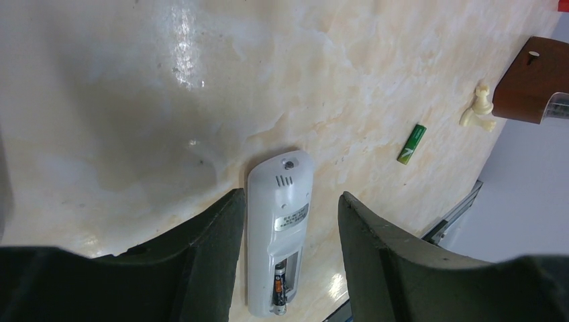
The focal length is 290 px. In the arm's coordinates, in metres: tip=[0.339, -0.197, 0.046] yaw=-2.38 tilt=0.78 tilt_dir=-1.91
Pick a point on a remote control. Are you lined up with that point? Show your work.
Remote control: pixel (278, 214)
Going straight down, the gripper lands at: (267, 182)
Offset right in the picture ≈ 0.004 m
Offset up in the picture ≈ -0.022 m
Picture right, in the arm's axes = (cos(yaw), sin(yaw)) = (cos(-2.38), sin(-2.38)) = (-0.724, -0.690)
Picture up, in the arm's axes = (-sin(yaw), cos(yaw)) = (0.690, -0.724)
Move = offset right * picture right + offset up * picture up = 0.004 * (-0.724, -0.690) + (-0.022) * (0.690, -0.724) = (-0.018, 0.013) m
Target = tip + move = (0.339, -0.197) + (-0.018, 0.013) = (0.321, -0.184) m
Distance to move = sqrt((-0.018)^2 + 0.013^2) = 0.022 m
Lined up (within 0.02 m)? 0.022 >= 0.02, so no
